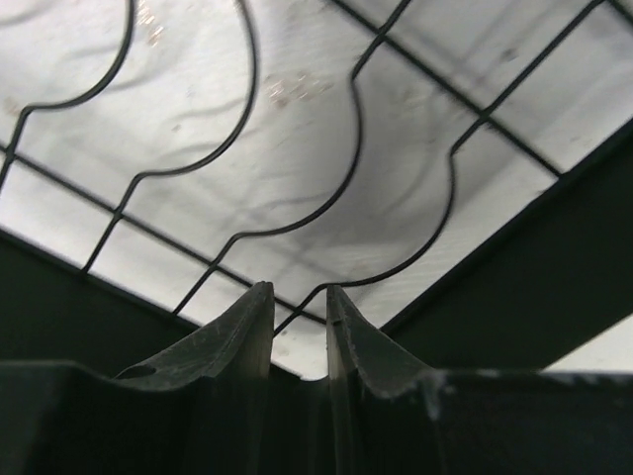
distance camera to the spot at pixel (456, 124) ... 141 millimetres
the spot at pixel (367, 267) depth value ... 176 millimetres
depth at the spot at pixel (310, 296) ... 187 millimetres
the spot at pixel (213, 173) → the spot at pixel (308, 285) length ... 61 millimetres
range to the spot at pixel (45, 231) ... 178 millimetres
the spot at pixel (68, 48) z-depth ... 137 millimetres
